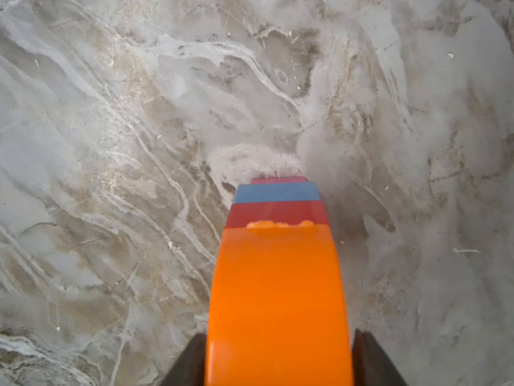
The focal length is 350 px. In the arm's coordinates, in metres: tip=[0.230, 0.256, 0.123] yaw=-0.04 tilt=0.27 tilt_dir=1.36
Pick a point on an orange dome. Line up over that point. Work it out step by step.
Orange dome: at (279, 302)
Going straight down, the gripper lands at: (287, 351)
Error right in the picture ≈ -0.003 m
Error up in the picture ≈ 0.019 m
Picture right, in the arm's axes = (cos(yaw), sin(yaw)) = (cos(-0.04), sin(-0.04)) = (0.999, -0.040)
Picture up, in the arm's axes = (-sin(yaw), cos(yaw)) = (0.040, 0.999)
Move = error right × picture right + error up × picture up = -0.003 × (0.999, -0.040) + 0.019 × (0.040, 0.999) = (-0.002, 0.019) m
New position = tip + move = (0.230, 0.256) + (-0.002, 0.019) = (0.228, 0.275) m
Distance to move = √((-0.002)² + 0.019²) = 0.019 m
Lined up already (within 0.02 m)? 0.019 < 0.02, so yes
